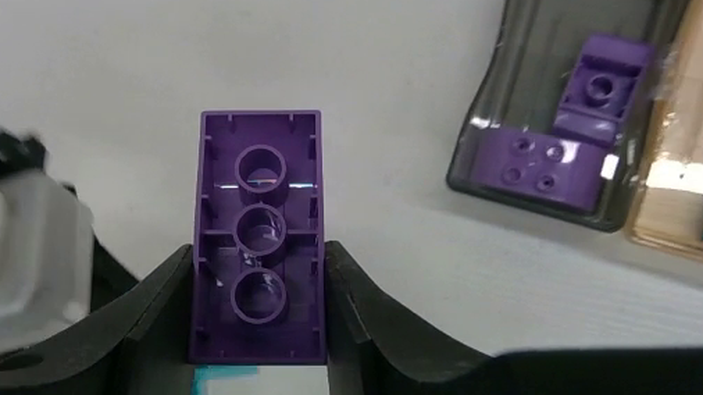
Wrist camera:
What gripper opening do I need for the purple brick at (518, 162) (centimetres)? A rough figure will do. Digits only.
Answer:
3
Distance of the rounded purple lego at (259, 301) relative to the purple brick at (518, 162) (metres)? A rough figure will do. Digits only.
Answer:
0.20
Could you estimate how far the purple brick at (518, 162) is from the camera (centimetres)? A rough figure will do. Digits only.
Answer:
28
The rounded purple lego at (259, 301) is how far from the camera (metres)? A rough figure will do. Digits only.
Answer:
0.13
